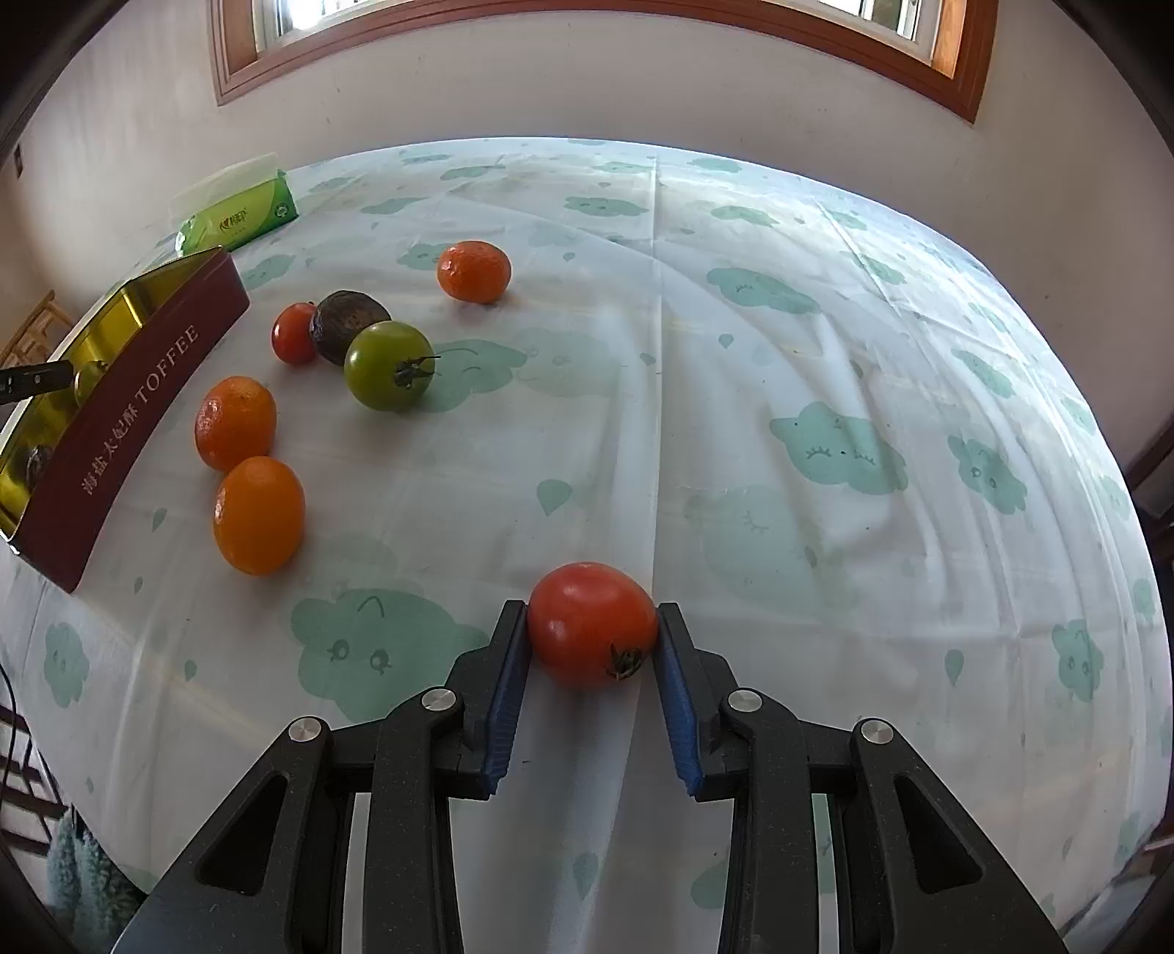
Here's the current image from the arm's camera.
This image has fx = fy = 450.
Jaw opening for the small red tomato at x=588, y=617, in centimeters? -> 3.2 cm
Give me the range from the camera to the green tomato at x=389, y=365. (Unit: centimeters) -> 15.0 cm
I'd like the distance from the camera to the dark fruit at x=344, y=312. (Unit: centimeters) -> 17.3 cm
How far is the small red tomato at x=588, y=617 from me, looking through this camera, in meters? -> 0.103 m
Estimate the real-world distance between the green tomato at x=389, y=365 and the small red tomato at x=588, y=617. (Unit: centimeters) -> 11.6 cm
